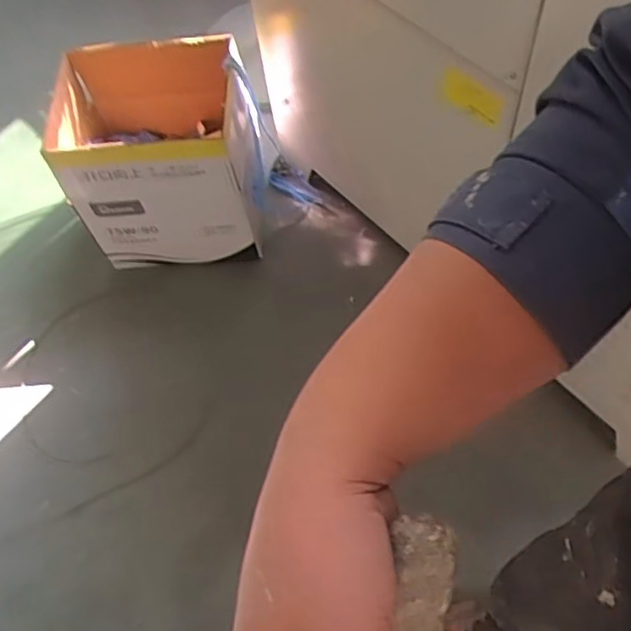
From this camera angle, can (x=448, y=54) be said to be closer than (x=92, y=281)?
Yes

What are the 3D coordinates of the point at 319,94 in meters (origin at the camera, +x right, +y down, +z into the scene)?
(0.008, -0.461, 1.379)

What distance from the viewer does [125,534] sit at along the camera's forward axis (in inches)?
50.97

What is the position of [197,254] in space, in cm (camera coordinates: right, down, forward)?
(-26.6, -13.8, 148.8)

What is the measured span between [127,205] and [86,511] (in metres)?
0.615

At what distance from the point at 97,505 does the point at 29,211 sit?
0.771m

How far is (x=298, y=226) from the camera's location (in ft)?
5.132

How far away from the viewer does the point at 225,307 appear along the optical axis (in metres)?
1.458

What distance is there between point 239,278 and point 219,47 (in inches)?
19.97

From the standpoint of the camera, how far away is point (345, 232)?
1.524 m

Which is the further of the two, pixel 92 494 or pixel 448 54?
pixel 92 494

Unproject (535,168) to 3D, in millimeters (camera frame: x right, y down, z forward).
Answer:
(93, -62, 280)

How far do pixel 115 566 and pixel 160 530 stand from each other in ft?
0.341

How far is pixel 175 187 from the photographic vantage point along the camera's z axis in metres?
1.308

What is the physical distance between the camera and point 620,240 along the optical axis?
27.0cm

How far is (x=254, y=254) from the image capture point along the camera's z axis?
4.963ft

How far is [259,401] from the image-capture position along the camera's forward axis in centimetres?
120.5

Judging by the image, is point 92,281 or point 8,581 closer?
point 8,581

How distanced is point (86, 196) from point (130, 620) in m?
0.826

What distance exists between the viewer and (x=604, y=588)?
419 millimetres

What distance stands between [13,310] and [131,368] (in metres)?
0.319

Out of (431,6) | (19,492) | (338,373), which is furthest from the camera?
(19,492)

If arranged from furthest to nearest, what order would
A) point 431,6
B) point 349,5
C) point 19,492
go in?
point 19,492, point 349,5, point 431,6
